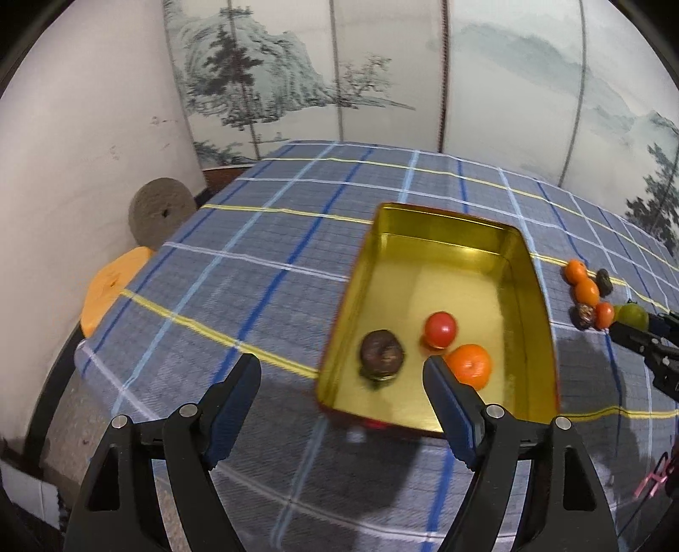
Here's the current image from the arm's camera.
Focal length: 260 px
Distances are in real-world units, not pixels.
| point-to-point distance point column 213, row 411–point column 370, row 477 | 5.5 inches. |
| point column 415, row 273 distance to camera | 10.9 inches. |
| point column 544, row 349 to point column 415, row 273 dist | 6.2 inches. |
